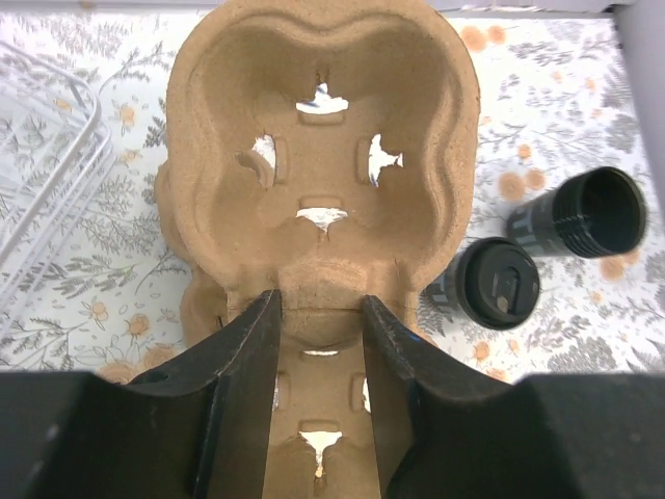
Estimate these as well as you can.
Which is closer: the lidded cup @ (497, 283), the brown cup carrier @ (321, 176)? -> the brown cup carrier
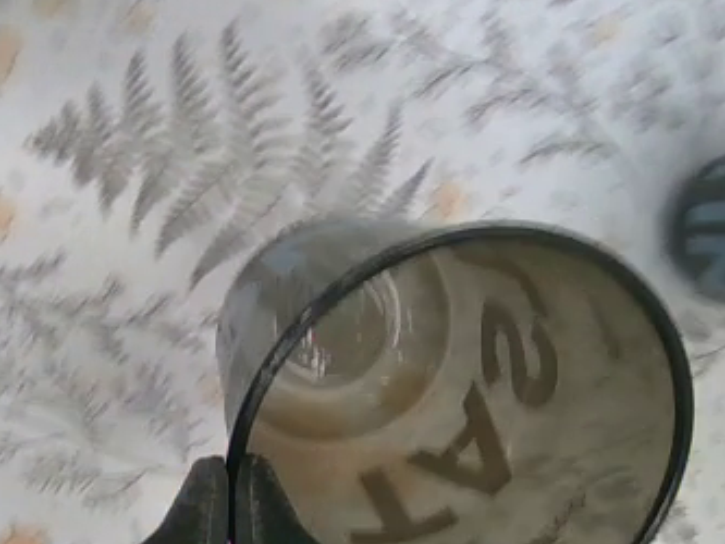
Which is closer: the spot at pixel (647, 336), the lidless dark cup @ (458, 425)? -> the spot at pixel (647, 336)
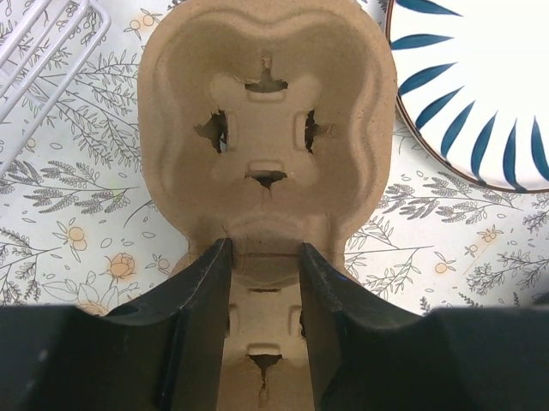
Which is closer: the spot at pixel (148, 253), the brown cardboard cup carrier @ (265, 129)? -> the brown cardboard cup carrier @ (265, 129)
